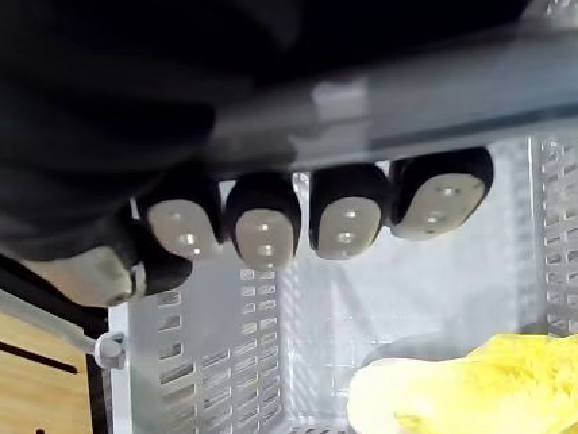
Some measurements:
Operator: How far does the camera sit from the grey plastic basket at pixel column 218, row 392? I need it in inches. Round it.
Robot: approximately 10 in
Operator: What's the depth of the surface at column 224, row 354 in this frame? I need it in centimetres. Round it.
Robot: approximately 28 cm
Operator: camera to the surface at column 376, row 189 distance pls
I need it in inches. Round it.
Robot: approximately 3 in
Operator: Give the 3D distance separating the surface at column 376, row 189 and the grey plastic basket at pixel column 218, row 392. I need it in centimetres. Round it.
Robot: approximately 23 cm
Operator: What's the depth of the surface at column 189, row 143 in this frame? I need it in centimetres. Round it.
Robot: approximately 6 cm
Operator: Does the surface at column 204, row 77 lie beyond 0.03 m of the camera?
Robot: yes
